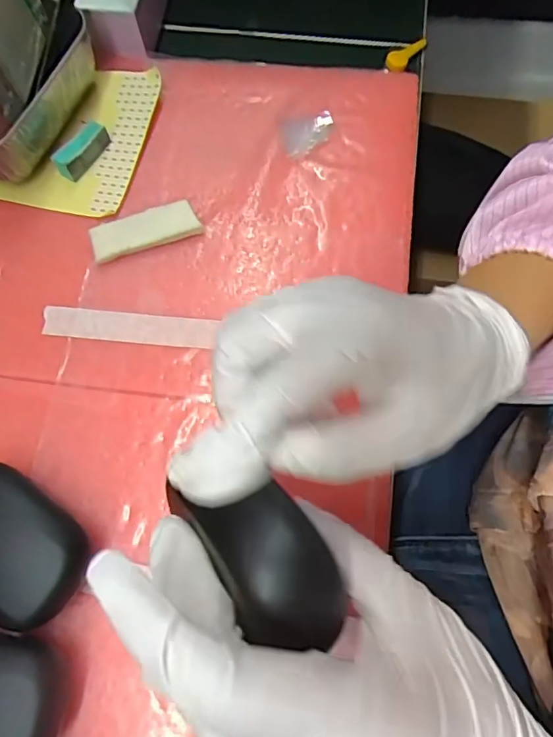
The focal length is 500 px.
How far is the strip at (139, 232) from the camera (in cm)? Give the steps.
Endpoints: (91, 247), (196, 215)
Actual size ≈ 7.1 cm
Size in pixels = √((196 − 91)² + (247 − 215)²) = 110 px
Distance = focal length × actual size ÷ size in pixels = 500 × 7.1 ÷ 110 = 32.3 cm
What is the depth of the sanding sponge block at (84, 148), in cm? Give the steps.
Endpoints: (105, 127), (59, 173)
Actual size ≈ 4.4 cm
Size in pixels = √((105 − 59)² + (173 − 127)²) = 65 px
Distance = focal length × actual size ÷ size in pixels = 500 × 4.4 ÷ 65 = 33.8 cm
